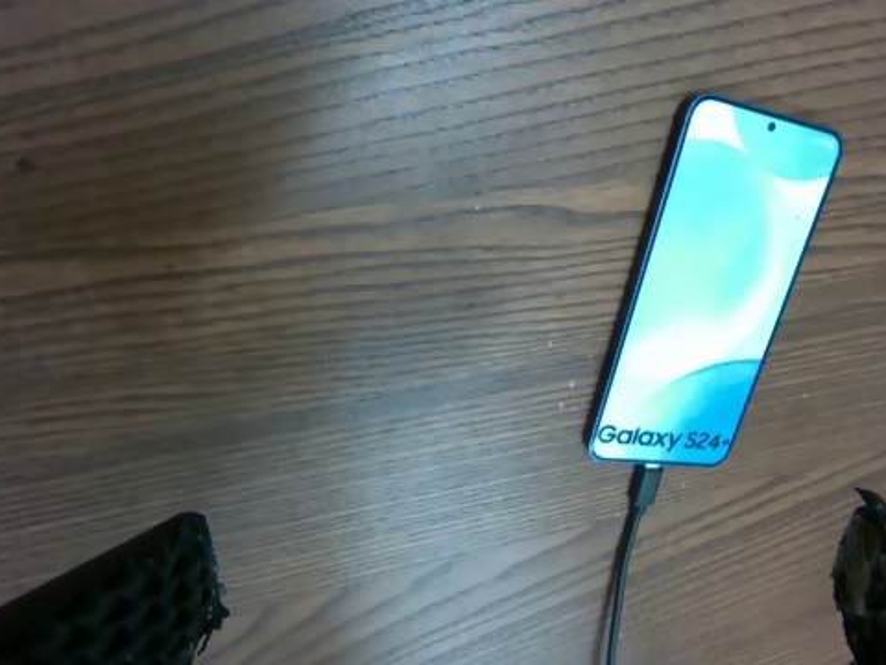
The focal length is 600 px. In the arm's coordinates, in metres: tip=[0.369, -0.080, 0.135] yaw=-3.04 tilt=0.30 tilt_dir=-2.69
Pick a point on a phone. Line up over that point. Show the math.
Phone: at (752, 159)
Going straight down, the gripper lands at: (400, 294)
Gap right in the picture ~ 0.139 m
Gap up in the picture ~ 0.048 m
Picture right, in the arm's axes = (cos(yaw), sin(yaw)) = (cos(-3.04), sin(-3.04)) = (-0.995, -0.101)
Picture up, in the arm's axes = (-sin(yaw), cos(yaw)) = (0.101, -0.995)
Move = gap right * picture right + gap up * picture up = 0.139 * (-0.995, -0.101) + 0.048 * (0.101, -0.995) = (-0.133, -0.062) m
New position = tip + move = (0.369, -0.080) + (-0.133, -0.062) = (0.236, -0.142) m
Length of the move = sqrt((-0.133)**2 + (-0.062)**2) = 0.147 m
Lined up to begin with (within 0.02 m)? 0.147 >= 0.02, so no
